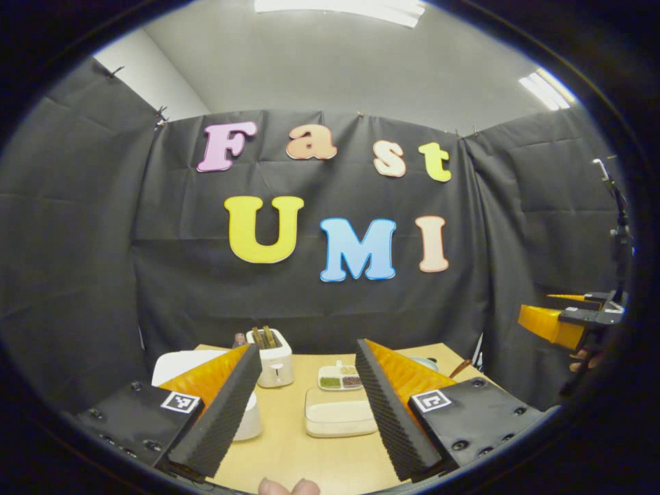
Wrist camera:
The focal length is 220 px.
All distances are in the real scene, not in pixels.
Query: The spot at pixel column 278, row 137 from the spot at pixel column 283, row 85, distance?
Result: Roughly 1.636 m
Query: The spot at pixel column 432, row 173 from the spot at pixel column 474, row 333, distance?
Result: Roughly 1.069 m
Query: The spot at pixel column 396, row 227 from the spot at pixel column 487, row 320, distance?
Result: Roughly 0.842 m
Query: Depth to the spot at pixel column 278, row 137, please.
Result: Roughly 0.983 m
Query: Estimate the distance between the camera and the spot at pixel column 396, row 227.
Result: Roughly 1.033 m
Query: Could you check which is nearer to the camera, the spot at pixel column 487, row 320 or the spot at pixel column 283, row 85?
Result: The spot at pixel column 487, row 320
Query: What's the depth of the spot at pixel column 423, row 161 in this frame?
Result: Roughly 1.079 m
